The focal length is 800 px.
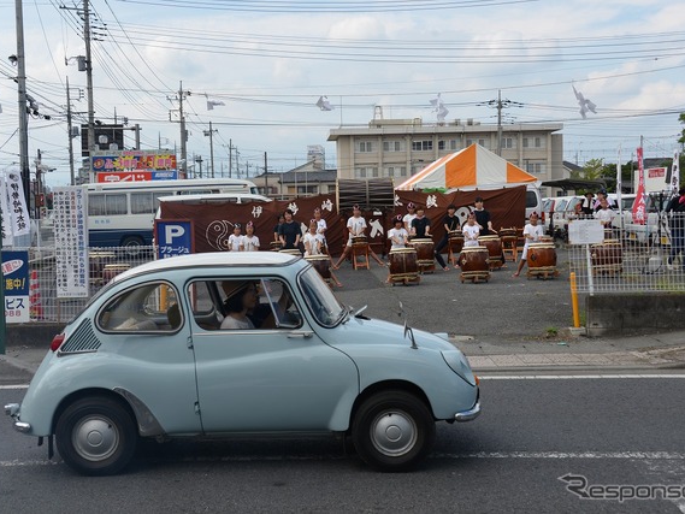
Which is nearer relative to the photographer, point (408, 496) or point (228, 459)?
point (408, 496)

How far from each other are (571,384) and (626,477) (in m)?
3.22

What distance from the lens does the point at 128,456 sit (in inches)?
238

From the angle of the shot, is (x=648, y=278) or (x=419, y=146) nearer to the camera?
(x=648, y=278)

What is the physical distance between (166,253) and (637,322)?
24.4 ft

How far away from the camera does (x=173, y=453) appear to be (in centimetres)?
669

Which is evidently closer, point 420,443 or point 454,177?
point 420,443

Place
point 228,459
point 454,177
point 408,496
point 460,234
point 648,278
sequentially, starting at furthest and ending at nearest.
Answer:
point 454,177, point 460,234, point 648,278, point 228,459, point 408,496

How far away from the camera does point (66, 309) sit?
12.4 meters

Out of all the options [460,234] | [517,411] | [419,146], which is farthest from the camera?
[419,146]

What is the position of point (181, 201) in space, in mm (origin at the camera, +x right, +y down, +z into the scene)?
(-5085, -1746, 25141)

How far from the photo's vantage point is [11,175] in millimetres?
19313

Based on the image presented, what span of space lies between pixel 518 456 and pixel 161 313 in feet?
9.99

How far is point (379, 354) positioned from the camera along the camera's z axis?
5.96 meters

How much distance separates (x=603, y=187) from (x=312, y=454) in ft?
89.0

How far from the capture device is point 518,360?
1058cm

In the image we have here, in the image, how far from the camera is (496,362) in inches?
413

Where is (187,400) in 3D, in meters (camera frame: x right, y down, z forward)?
(-1.16, 1.07, 5.96)

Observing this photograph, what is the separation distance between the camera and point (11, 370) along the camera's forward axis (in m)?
10.1

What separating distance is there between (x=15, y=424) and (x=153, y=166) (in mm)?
41206

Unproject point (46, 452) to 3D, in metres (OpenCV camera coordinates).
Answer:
(-2.54, 1.67, 6.82)

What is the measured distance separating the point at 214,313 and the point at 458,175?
22.0 m

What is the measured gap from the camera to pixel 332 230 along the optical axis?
24545mm
